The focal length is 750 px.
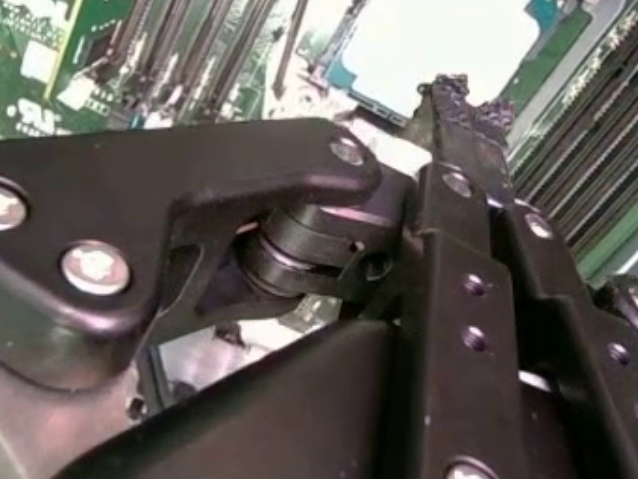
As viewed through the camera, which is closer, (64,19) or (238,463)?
(238,463)

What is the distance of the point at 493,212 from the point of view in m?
0.123

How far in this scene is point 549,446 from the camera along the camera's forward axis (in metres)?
0.081

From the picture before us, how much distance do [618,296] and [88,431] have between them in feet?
0.264

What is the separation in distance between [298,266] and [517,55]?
0.369 ft

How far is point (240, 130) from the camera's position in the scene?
105mm

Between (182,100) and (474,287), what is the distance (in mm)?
147

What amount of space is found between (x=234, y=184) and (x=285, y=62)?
0.123 m

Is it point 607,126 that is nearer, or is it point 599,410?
point 599,410

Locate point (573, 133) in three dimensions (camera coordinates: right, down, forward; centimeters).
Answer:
(7.5, -3.1, 21.3)

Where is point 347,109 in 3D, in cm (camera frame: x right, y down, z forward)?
(0.8, -3.8, 21.6)

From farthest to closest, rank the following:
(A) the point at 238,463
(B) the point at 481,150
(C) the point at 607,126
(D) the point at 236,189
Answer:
(C) the point at 607,126 → (B) the point at 481,150 → (D) the point at 236,189 → (A) the point at 238,463

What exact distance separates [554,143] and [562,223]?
0.031m

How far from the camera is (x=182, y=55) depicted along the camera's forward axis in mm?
212

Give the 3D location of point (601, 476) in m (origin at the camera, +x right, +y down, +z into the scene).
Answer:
(0.030, 0.025, 0.077)

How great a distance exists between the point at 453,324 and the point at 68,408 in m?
0.039

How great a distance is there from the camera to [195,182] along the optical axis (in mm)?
90

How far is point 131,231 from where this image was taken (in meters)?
0.078

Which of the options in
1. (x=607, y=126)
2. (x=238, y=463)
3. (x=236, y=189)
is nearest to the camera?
(x=238, y=463)

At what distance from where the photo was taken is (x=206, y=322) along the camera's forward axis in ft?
0.350

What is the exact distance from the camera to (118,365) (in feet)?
0.240

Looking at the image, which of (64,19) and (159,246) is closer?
(159,246)

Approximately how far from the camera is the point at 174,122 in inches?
8.44
